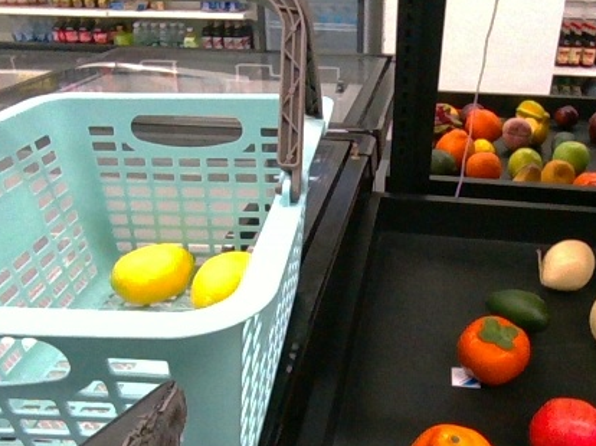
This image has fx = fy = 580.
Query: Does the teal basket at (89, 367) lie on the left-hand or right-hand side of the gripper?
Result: left
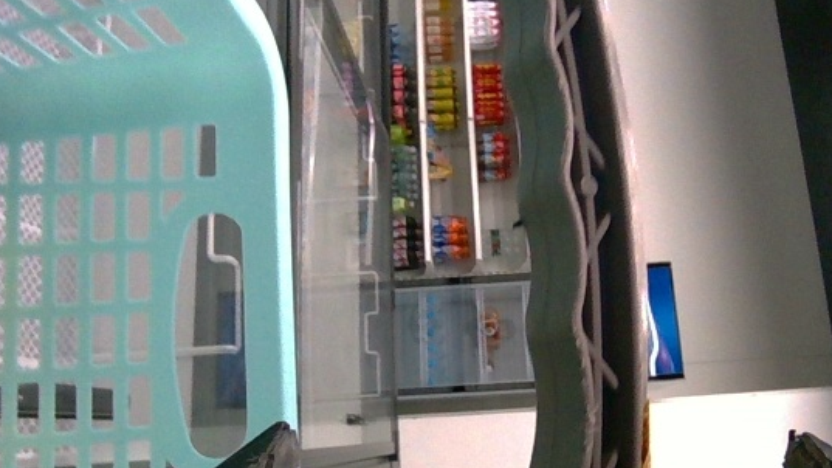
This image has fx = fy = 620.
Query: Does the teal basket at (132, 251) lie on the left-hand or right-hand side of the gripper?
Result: left
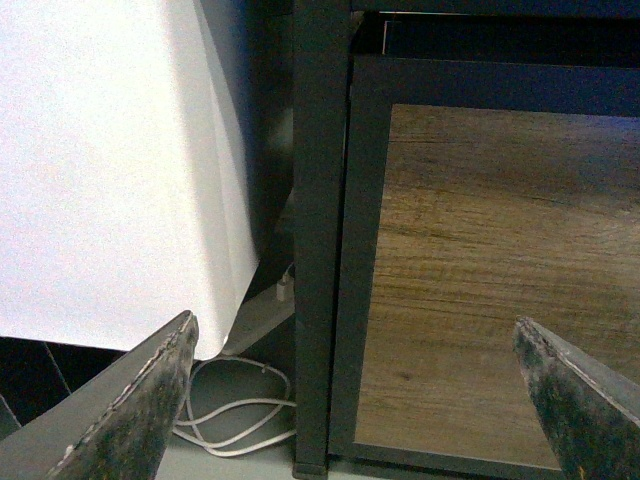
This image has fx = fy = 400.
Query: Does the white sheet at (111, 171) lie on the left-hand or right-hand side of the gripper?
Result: left
